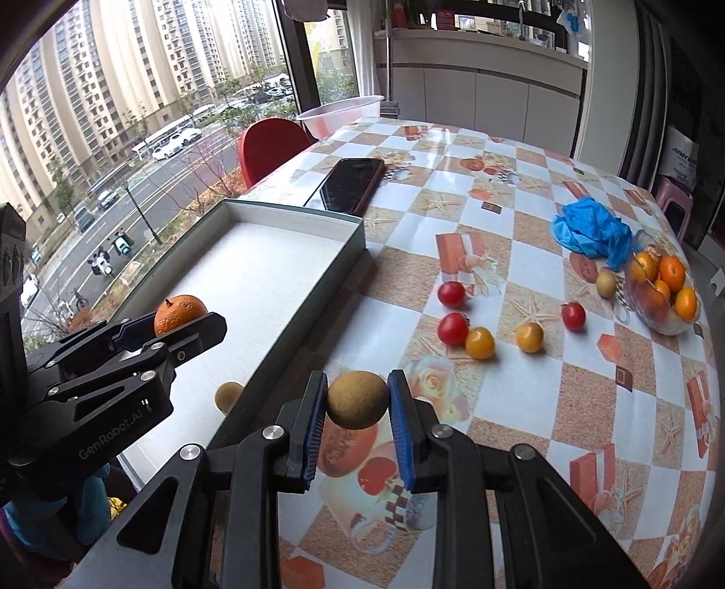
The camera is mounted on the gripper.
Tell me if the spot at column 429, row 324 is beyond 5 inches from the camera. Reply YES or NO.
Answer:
YES
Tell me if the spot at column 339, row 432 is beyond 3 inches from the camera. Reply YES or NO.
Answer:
YES
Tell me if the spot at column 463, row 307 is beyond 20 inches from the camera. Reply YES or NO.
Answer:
NO
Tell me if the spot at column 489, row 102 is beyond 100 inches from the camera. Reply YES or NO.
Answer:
NO
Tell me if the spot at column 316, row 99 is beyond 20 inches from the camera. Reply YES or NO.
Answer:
YES
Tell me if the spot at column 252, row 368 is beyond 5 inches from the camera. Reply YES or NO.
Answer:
YES
